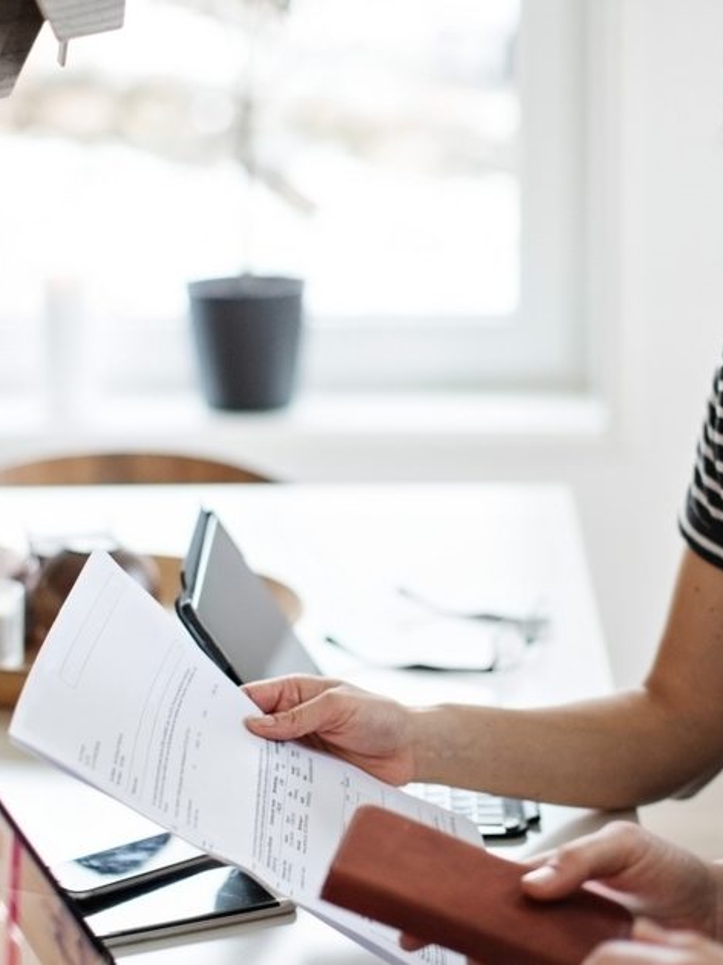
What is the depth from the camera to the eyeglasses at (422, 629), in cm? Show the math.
Edge pixels: (334, 618), (531, 651)
Real size parallel to the image plane ≈ 19.1 cm
Size in the image = √((531 − 334)² + (651 − 618)²) = 200 px
Focal length ≈ 1840 px
Depth = focal length × real size ÷ size in the image = 1840 × 19.1 ÷ 200 = 175.7 cm
